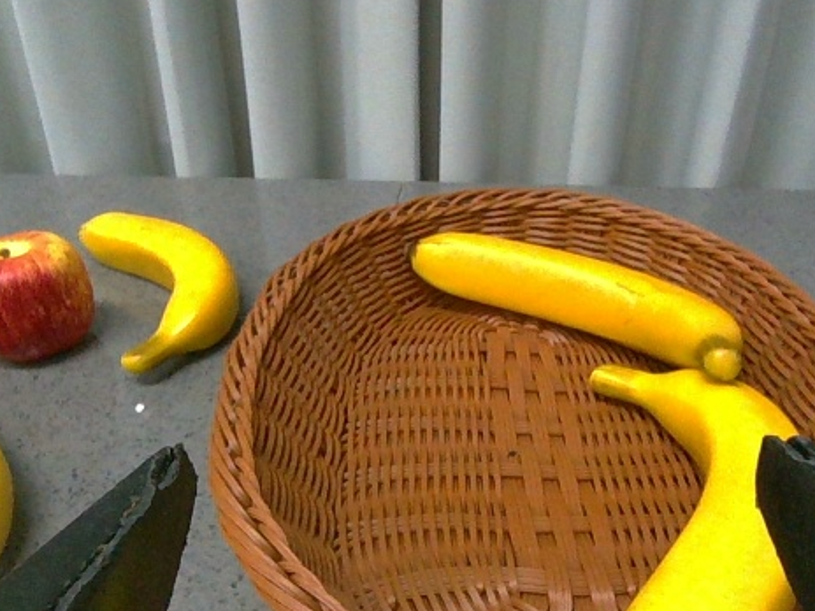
gripper-frame up/down to the wicker basket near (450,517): 14.7 cm down
tool tip to the wicker basket along axis: 12.5 cm
axial distance tip to the red apple: 24.0 cm
fingers to the larger banana near (610,301) forward along the gripper's axis: 23.7 cm
sideways offset of the larger banana near (610,301) from fingertips: 10.1 cm to the right
the red apple sideways distance from gripper: 20.5 cm to the left
